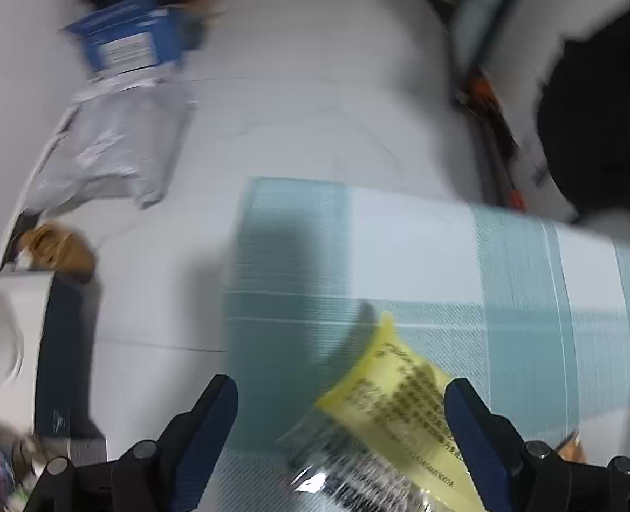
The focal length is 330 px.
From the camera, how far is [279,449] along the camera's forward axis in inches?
4.62

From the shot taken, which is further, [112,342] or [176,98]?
[176,98]

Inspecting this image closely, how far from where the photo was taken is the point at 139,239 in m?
0.59

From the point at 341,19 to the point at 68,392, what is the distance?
1.39 m

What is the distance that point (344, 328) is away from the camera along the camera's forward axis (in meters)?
0.14

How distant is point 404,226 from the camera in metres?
0.16

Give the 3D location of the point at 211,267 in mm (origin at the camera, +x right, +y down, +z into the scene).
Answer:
(-184, 18, 571)

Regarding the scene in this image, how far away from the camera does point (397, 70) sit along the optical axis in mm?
899

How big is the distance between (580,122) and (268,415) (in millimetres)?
496

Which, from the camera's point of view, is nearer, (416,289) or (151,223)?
(416,289)

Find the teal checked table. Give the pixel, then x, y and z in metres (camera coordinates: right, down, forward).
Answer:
(528, 266), at (0.121, 0.002, 0.161)

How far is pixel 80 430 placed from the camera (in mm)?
379

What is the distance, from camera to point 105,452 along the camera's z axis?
41.5cm

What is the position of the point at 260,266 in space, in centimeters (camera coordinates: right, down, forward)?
(-2.5, 0.5, 15.0)

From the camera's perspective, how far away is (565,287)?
15.8 cm

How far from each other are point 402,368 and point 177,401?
47.8cm

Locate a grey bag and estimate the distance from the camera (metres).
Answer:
[113,147], 0.536 metres

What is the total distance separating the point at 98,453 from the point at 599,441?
0.64m

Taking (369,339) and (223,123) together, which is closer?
(369,339)
